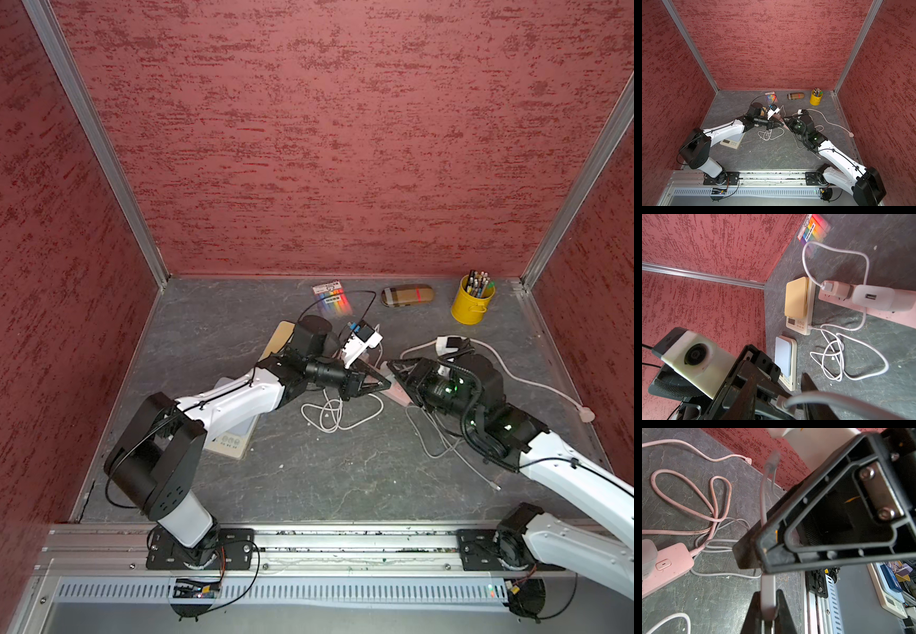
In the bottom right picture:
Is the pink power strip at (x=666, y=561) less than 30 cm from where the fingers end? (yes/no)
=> yes
